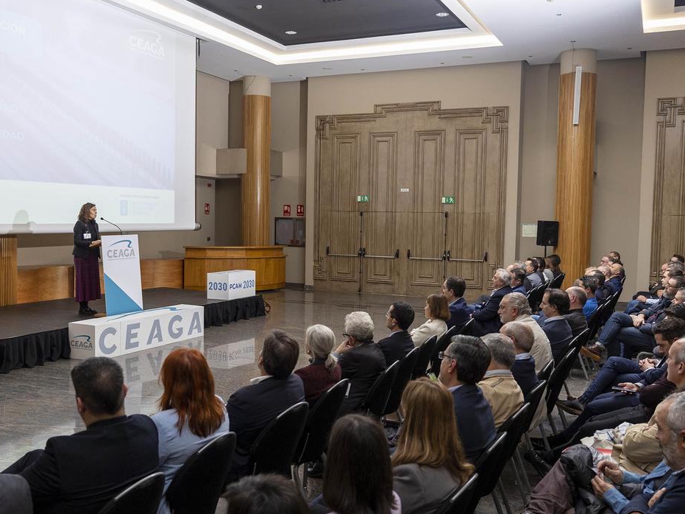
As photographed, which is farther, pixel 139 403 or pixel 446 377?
pixel 139 403

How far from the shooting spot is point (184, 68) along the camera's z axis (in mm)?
10305

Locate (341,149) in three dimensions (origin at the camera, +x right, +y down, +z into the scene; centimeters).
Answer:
(-2, -219, 1347)

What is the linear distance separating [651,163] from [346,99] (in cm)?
583

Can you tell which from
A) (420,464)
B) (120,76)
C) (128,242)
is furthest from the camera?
(120,76)

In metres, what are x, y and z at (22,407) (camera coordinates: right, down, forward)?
(-2.46, 1.16, 5.04)

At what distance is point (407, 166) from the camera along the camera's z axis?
42.5 ft

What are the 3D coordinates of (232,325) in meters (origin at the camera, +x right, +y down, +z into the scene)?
(-1.52, 0.95, 9.08)

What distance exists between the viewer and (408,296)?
1292 cm

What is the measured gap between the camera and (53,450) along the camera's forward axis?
199 cm

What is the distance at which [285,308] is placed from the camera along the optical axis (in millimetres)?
10761

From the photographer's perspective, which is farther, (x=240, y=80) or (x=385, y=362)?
(x=240, y=80)

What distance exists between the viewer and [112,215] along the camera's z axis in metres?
8.87

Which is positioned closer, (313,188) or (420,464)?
(420,464)

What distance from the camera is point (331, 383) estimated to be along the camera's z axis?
3.50 metres

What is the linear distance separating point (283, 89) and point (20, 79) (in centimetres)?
743

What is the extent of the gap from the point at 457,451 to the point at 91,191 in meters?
7.43

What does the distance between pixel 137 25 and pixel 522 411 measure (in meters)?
8.41

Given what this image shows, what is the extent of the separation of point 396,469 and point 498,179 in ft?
35.1

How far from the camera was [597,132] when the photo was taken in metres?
11.9

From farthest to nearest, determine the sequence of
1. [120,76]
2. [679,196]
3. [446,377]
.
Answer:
1. [679,196]
2. [120,76]
3. [446,377]

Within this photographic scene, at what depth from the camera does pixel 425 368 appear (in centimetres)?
466

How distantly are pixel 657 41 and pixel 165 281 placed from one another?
9.09m
